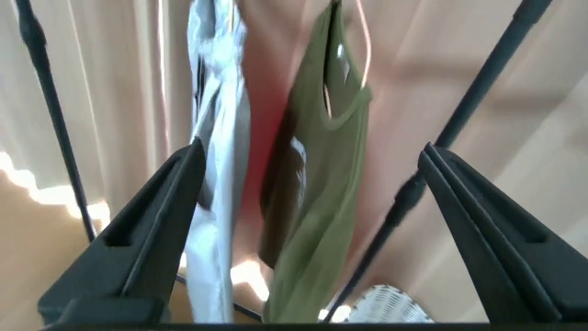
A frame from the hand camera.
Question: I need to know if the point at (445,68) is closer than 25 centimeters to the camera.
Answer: No.

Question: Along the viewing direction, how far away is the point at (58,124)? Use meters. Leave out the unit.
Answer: 0.860

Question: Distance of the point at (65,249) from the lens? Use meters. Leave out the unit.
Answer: 1.038

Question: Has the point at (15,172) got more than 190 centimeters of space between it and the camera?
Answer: No.

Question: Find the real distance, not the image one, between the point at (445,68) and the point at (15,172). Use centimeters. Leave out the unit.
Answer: 150.2

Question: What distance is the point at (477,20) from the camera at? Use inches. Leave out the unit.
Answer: 19.9

